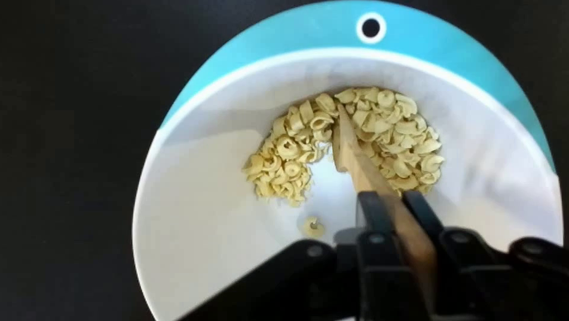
What distance separates the bowl @ x=187, y=218 from the camera in millimeters?
Answer:
roughly 346 mm
Is it the point at x=98, y=259 or the point at x=150, y=257 that's closer to the camera?
Answer:
the point at x=150, y=257
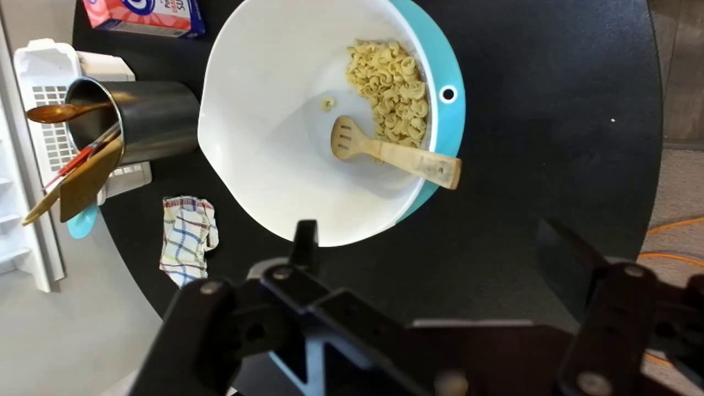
What distance separates the white dish towel @ x=185, y=236 from the camera in millimeters?
Answer:
roughly 796 mm
Is it the white gridded basket @ x=46, y=60 or the white mixing bowl @ x=264, y=110 that's closer to the camera?
Answer:
the white mixing bowl
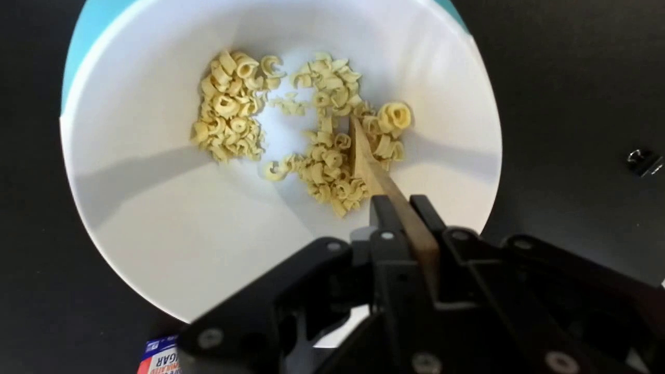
What distance separates the point at x=399, y=222 from the camera in millimeters?
Answer:
roughly 141 mm
Is it the white bowl @ x=208, y=234 or the binder clip @ x=644, y=161 that's closer to the camera?
Answer:
the white bowl
